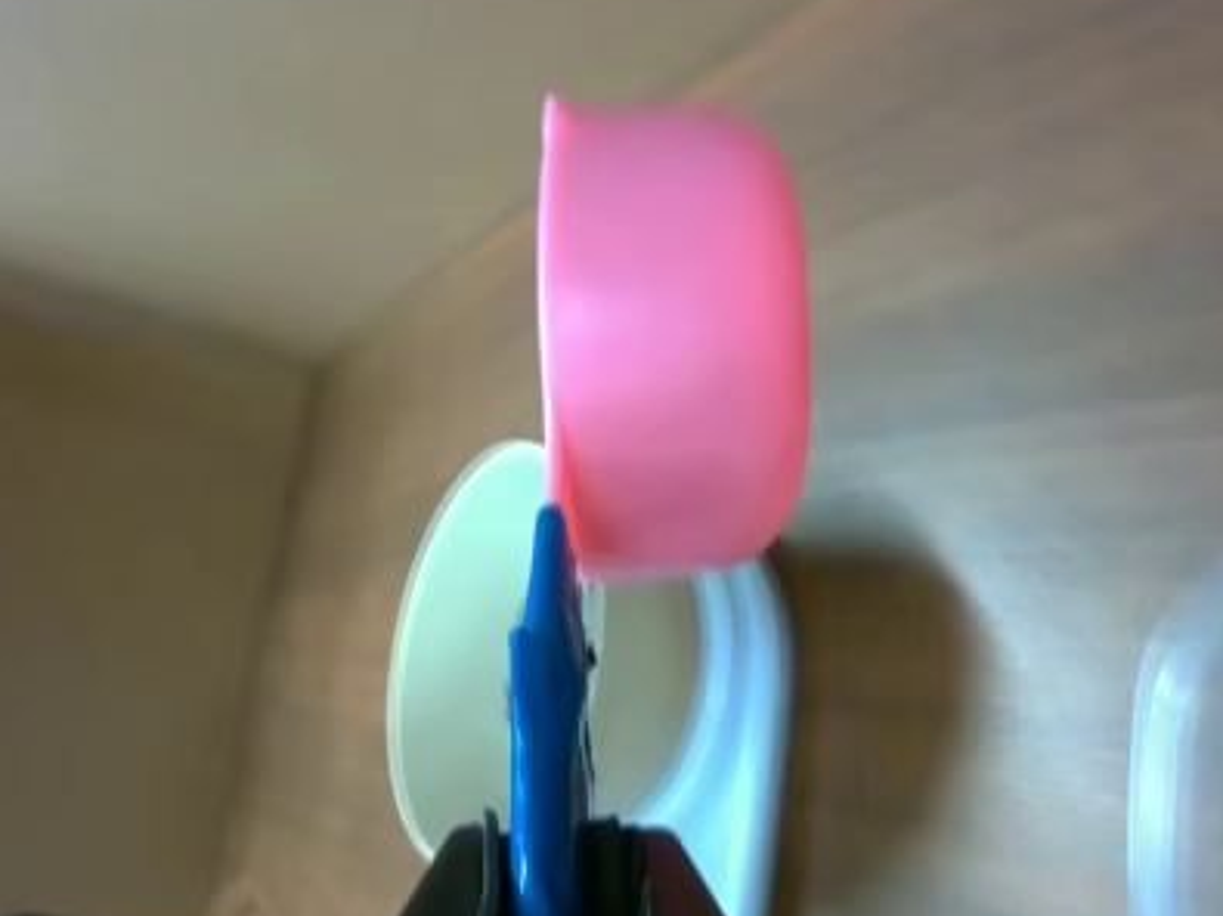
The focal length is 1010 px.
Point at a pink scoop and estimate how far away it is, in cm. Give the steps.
Location: (676, 276)
Opposite edges: (674, 109), (674, 574)
Apparent size = 574 - 109 = 465 px
Actual size ≈ 6.4 cm
Depth = focal length * actual size / apparent size = 1010 * 6.4 / 465 = 13.9 cm
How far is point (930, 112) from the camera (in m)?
0.390
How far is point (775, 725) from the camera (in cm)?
37.0
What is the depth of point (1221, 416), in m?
0.270
